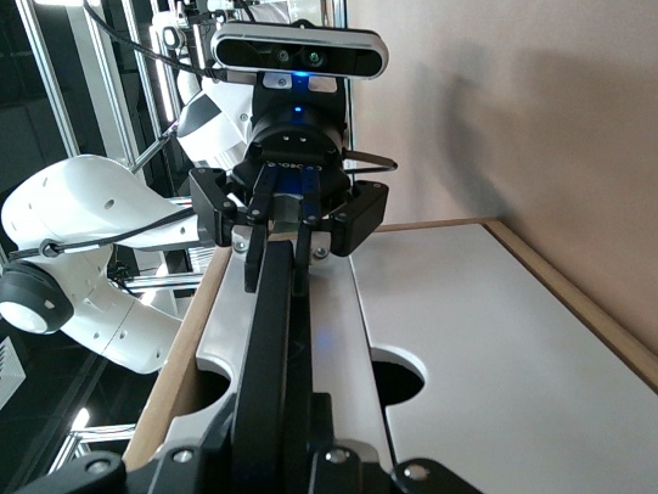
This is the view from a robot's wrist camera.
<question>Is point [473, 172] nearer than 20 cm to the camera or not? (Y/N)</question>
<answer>N.</answer>
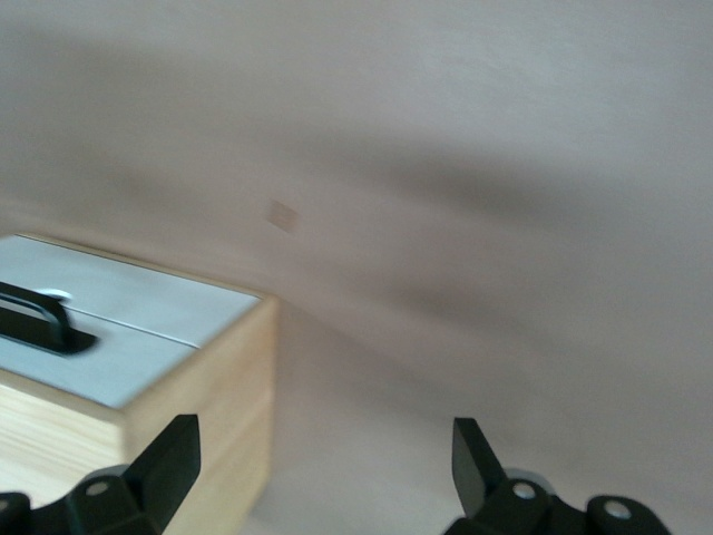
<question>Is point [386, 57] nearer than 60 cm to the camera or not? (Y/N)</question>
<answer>Y.</answer>
